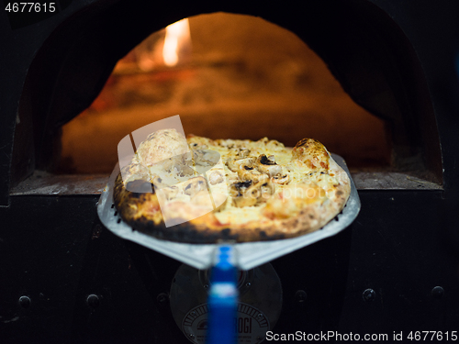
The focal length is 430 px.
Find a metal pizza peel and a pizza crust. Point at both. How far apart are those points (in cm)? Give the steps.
Metal pizza peel: pixel (240, 249), depth ≈ 51.5 cm
Pizza crust: pixel (233, 216), depth ≈ 55.1 cm
Offset in the image plane ≈ 3.8 cm
Depth offset = 55.1 - 51.5 = 3.6 cm
Straight-line distance = √(offset in the image plane² + depth offset²) = √(3.8² + 3.6²) = 5.2 cm
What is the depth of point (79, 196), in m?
0.661
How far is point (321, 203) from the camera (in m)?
0.554
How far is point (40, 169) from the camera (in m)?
0.760
